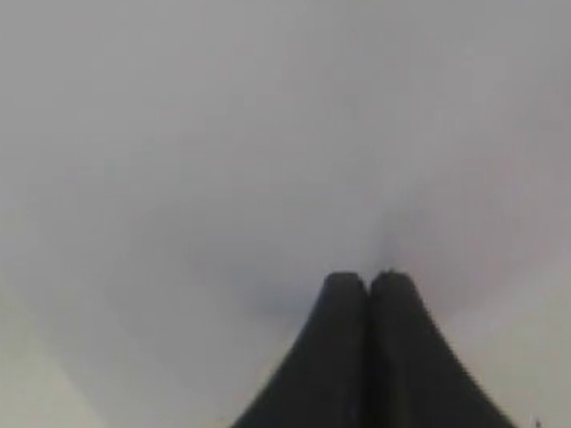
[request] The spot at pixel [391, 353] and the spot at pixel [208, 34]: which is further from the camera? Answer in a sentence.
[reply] Of the spot at pixel [391, 353] and the spot at pixel [208, 34], the more distant from the viewpoint is the spot at pixel [208, 34].
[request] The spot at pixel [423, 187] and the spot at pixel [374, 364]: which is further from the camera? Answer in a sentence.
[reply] Of the spot at pixel [423, 187] and the spot at pixel [374, 364], the more distant from the viewpoint is the spot at pixel [423, 187].
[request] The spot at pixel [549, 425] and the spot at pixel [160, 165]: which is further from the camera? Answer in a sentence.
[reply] Of the spot at pixel [549, 425] and the spot at pixel [160, 165], the more distant from the viewpoint is the spot at pixel [549, 425].
